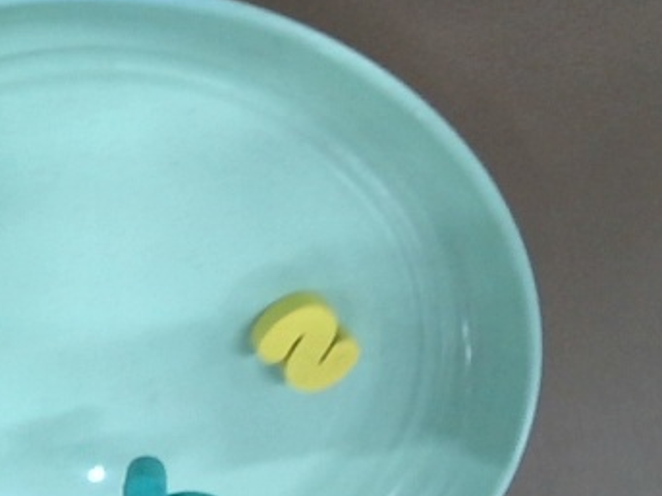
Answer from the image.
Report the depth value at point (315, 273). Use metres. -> 0.178 metres.
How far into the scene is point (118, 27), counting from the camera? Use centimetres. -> About 13.5 centimetres from the camera.
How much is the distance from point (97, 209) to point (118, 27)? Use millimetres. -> About 41 millimetres, straight-line.
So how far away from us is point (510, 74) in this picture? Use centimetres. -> I'd estimate 17.3 centimetres.
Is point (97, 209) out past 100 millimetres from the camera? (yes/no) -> yes
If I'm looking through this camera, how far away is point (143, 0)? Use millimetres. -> Depth: 127 millimetres.
